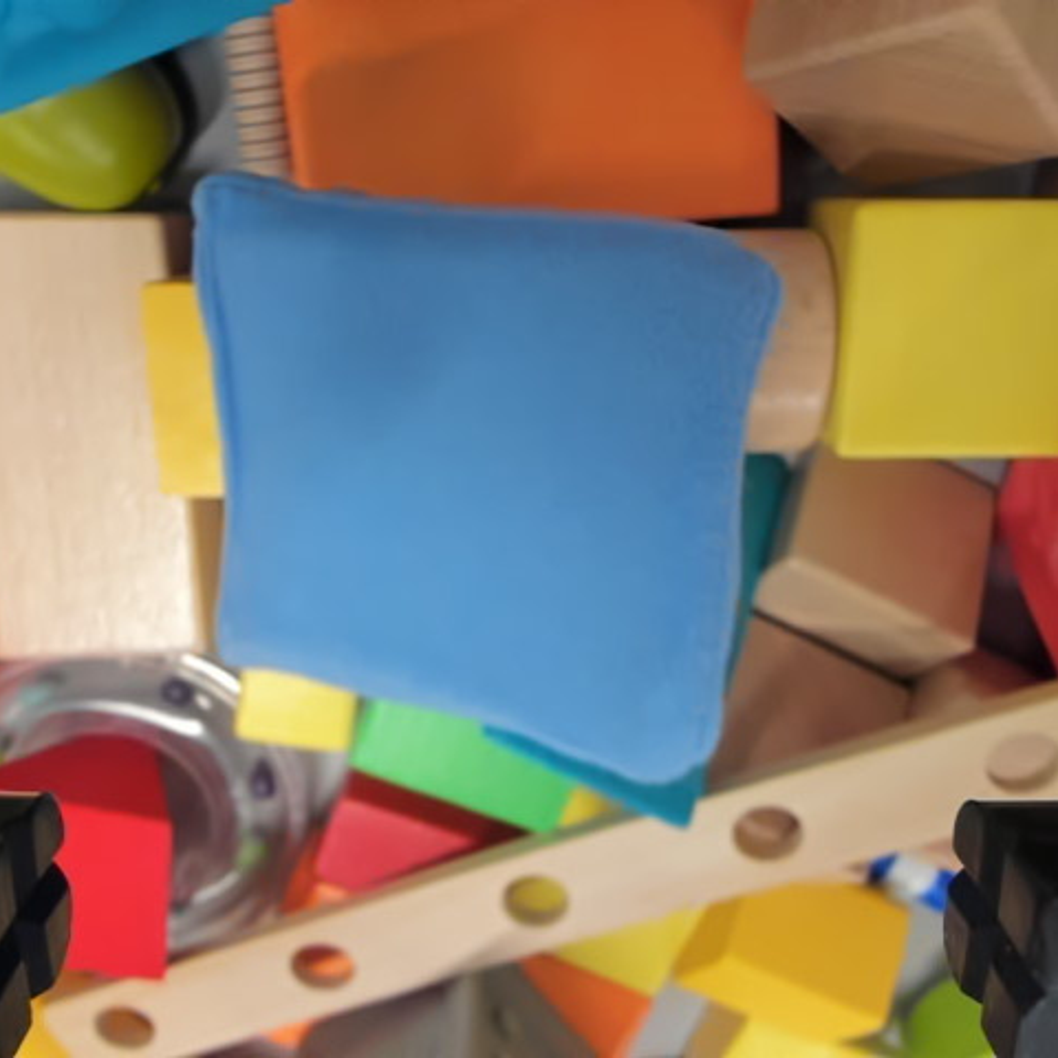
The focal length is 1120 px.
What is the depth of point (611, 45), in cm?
20.1
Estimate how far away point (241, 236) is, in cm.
16.9
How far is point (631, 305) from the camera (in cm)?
13.9
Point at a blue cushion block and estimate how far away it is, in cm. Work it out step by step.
Position in the image: (486, 406)
Endpoints: (430, 705), (491, 211)
Span in pixels = √((491 - 430)² + (705 - 211)²) = 498 px
Real span ≈ 7.2 cm
Depth = focal length × real span / span in pixels = 1120 × 7.2 / 498 = 16.2 cm
